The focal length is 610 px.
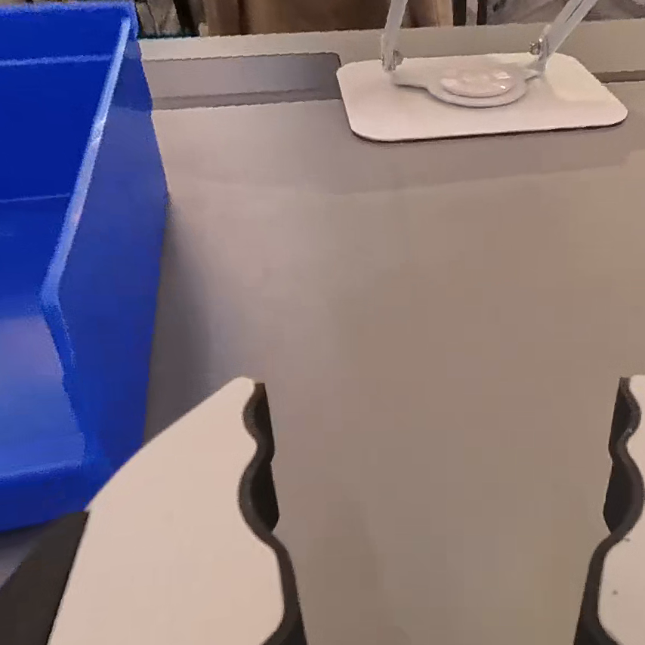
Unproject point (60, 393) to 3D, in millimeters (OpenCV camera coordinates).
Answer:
(-113, 36, 302)

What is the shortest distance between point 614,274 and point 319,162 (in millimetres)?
229

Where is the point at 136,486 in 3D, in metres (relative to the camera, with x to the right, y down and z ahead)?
(-0.027, 0.026, 0.097)

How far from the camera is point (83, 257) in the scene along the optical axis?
0.214 metres

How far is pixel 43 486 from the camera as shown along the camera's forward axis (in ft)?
0.667

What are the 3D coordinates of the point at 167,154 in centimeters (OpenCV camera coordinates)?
(-10.3, -11.2, 49.5)

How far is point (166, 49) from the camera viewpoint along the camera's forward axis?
68.3 cm

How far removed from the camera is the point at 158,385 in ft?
0.987

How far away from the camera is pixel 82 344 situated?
7.88 inches

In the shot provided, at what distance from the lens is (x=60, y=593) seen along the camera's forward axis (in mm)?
79

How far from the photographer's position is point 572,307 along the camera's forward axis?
0.311 meters

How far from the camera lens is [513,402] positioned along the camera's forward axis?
263 millimetres

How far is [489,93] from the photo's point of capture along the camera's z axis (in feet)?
1.701
